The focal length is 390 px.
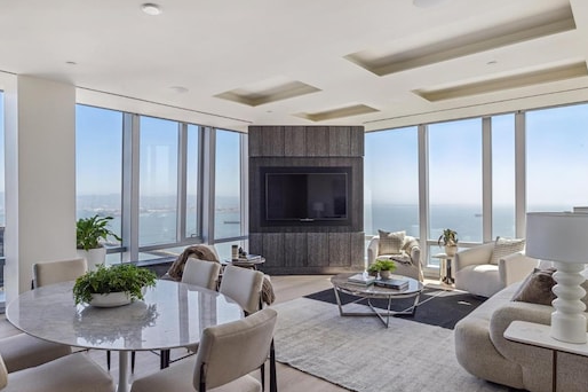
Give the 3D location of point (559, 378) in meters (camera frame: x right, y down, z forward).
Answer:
(1.68, 1.16, 2.55)

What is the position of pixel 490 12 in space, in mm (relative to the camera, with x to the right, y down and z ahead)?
(1561, -1465, 3252)

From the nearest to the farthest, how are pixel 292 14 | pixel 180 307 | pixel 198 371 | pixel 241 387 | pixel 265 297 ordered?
pixel 198 371
pixel 241 387
pixel 180 307
pixel 292 14
pixel 265 297

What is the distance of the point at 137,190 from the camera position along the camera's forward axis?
19.6 feet

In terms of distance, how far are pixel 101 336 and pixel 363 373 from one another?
2.06 meters

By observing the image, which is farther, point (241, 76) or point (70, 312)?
point (241, 76)

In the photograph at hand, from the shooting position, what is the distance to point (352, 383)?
2898mm

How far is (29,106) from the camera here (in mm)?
4209

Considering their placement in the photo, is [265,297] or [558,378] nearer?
[558,378]

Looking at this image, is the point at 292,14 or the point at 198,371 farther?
the point at 292,14

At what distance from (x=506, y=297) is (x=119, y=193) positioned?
5221mm

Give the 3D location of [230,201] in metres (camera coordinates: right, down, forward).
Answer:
(-1.26, 0.10, 7.64)

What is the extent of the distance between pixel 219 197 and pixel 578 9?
227 inches

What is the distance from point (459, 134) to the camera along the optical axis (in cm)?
691

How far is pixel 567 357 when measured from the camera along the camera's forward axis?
2518 mm

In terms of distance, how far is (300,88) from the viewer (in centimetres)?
543

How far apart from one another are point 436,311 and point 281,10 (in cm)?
383

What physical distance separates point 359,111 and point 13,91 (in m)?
4.81

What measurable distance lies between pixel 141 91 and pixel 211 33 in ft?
6.51

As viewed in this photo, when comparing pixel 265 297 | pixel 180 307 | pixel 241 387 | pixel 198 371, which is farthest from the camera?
pixel 265 297

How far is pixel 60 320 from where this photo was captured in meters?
2.02

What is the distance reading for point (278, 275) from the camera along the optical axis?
695 cm

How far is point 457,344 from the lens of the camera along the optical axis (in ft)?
9.78
